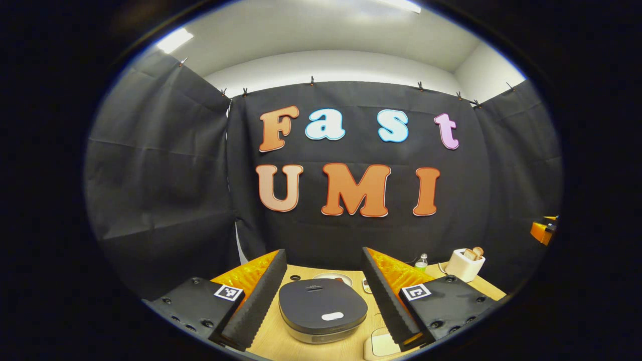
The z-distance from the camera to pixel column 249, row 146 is 101.1 centimetres.
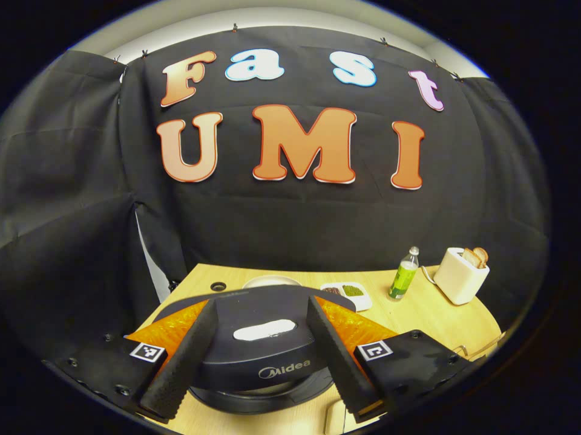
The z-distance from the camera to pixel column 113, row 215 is 58.8 centimetres.
